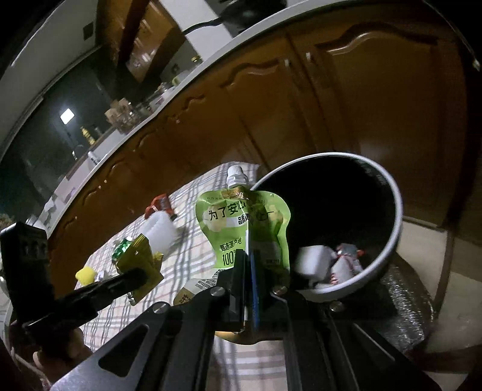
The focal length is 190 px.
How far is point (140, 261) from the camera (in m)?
0.14
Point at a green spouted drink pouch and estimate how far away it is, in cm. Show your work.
Location: (225, 212)
Opposite edges: (199, 224), (286, 225)
Size in the image = sqrt((286 - 199)**2 + (225 - 224)**2) = 87 px
Physical size ~ 6.6 cm
Distance from the camera = focal length * physical size / size in the image = 190 * 6.6 / 87 = 14.4 cm
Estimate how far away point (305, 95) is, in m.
0.48
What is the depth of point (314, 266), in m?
0.25
